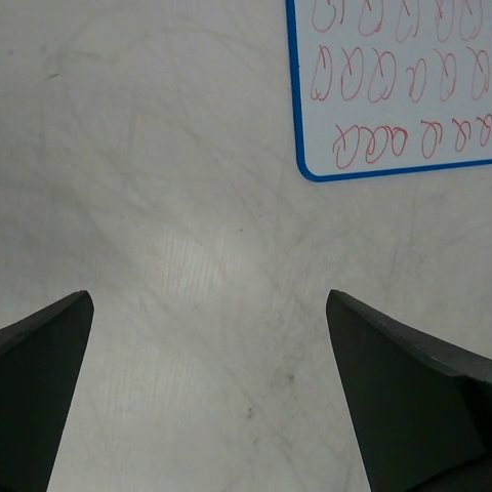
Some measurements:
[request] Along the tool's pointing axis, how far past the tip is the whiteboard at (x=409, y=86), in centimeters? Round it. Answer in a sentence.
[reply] The remaining forward travel before the fingers are even with the whiteboard at (x=409, y=86) is 27 centimeters.
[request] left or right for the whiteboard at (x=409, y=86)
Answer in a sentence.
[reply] In this image, the whiteboard at (x=409, y=86) sits on the gripper's right.
